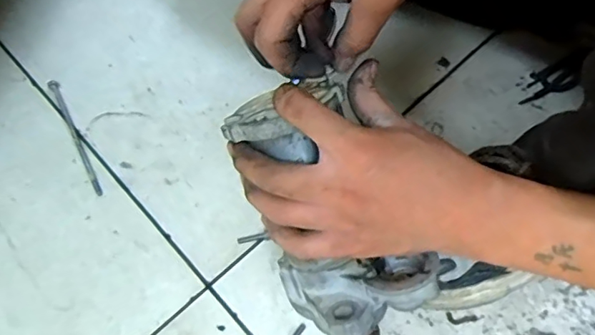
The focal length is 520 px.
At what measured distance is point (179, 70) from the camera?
516 mm

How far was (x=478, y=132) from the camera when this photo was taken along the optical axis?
503 millimetres

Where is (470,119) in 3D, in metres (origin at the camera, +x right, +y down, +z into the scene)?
(0.170, -0.047, 0.509)

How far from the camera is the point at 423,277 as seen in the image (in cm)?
31.7

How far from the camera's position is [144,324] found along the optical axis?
0.43 meters

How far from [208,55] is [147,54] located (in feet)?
0.20

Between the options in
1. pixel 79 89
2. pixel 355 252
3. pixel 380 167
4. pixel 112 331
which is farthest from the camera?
pixel 79 89

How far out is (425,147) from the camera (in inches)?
11.60

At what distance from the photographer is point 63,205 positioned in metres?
0.46

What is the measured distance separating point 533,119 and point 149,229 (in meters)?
0.38

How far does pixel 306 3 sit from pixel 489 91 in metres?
0.31

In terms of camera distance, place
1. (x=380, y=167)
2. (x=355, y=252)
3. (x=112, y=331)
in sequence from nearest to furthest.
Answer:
(x=380, y=167)
(x=355, y=252)
(x=112, y=331)

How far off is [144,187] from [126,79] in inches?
4.49

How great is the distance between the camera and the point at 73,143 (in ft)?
1.58

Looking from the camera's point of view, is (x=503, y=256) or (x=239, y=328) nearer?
(x=503, y=256)

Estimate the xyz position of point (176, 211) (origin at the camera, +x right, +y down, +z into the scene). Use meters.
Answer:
(-0.108, 0.039, 0.465)

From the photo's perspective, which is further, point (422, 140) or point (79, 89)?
point (79, 89)

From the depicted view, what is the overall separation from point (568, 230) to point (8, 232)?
0.43 metres

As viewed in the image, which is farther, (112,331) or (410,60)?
(410,60)

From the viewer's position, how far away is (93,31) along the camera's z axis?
526mm

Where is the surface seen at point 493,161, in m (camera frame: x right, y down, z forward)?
(0.147, -0.005, 0.390)

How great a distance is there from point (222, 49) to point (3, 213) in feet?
0.83

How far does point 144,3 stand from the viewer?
0.55 m
